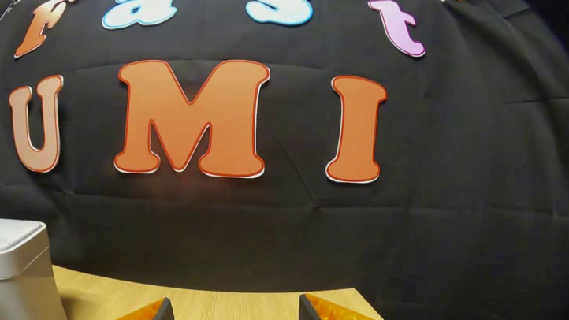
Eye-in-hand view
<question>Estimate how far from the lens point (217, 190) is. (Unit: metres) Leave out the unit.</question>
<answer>0.532</answer>
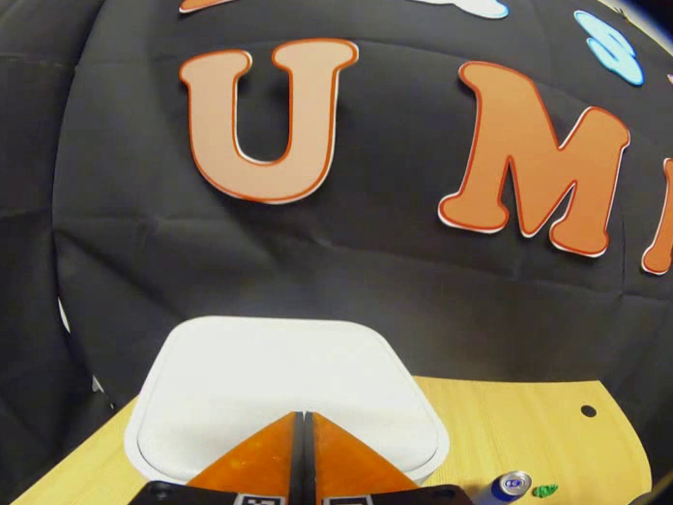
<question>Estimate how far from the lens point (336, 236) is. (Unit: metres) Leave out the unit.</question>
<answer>0.542</answer>
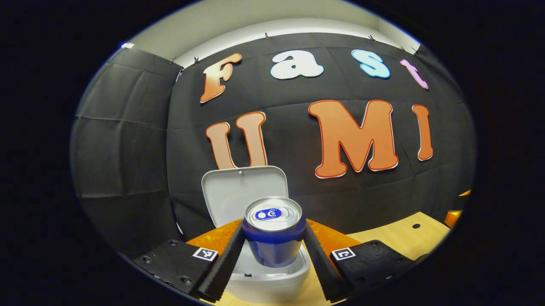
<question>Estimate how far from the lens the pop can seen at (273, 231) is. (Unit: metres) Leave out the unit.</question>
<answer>0.096</answer>
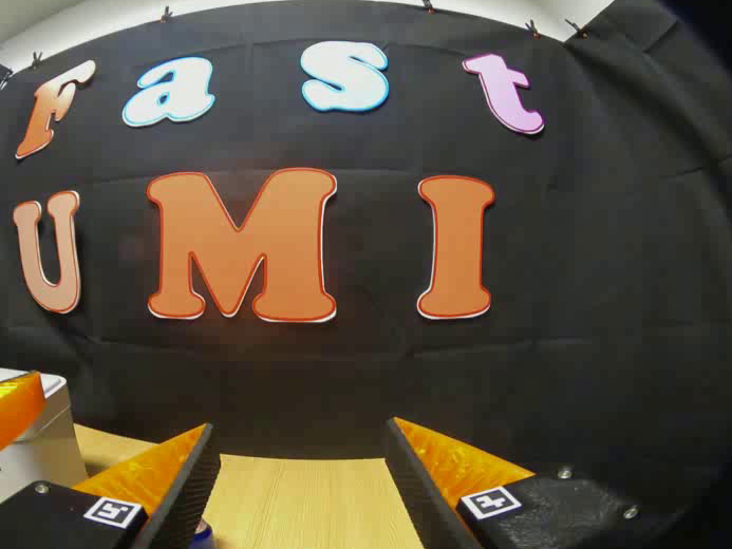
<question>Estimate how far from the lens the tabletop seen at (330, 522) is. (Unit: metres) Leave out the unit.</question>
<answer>0.406</answer>
